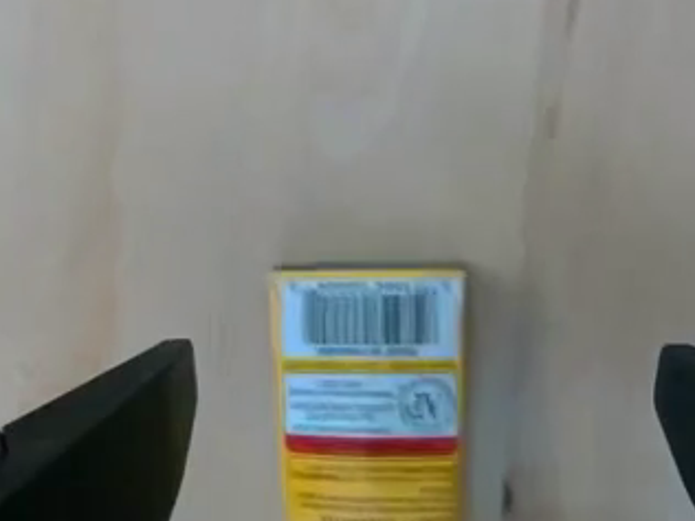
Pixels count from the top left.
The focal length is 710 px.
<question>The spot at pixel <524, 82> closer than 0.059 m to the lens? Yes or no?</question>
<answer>no</answer>
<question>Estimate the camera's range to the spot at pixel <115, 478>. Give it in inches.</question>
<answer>3.2</answer>
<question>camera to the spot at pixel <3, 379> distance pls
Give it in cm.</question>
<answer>17.0</answer>
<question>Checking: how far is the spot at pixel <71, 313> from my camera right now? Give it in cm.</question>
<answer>16.3</answer>
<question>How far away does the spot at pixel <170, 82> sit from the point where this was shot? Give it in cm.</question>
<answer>15.0</answer>
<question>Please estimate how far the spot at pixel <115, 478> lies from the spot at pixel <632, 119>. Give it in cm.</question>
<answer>10.8</answer>
